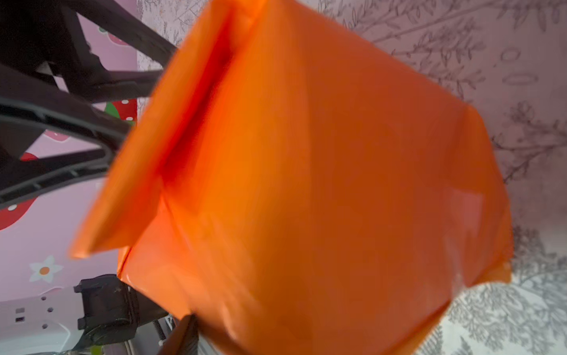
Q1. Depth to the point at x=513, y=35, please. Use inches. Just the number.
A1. 5.3

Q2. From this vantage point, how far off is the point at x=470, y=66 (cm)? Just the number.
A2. 14.5

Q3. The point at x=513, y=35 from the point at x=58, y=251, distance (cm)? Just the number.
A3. 81.2

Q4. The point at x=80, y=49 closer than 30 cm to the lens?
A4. yes

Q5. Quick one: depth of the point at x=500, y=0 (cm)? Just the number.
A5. 13.6

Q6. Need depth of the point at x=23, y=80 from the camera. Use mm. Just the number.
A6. 74

